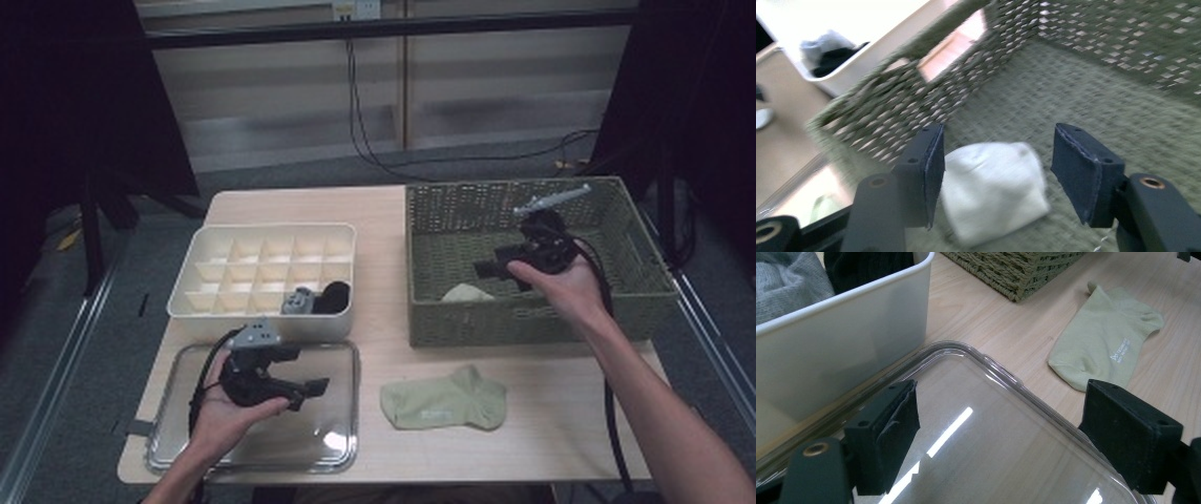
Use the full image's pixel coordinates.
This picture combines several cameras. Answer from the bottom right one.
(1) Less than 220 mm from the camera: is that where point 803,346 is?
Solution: yes
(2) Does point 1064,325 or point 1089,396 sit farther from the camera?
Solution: point 1064,325
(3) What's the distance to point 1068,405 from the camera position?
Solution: 185 mm
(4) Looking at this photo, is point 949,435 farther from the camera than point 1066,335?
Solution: no
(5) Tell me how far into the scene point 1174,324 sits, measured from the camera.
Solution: 276 mm
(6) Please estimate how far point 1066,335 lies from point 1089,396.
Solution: 149 mm
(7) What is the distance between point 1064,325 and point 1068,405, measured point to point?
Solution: 95 mm
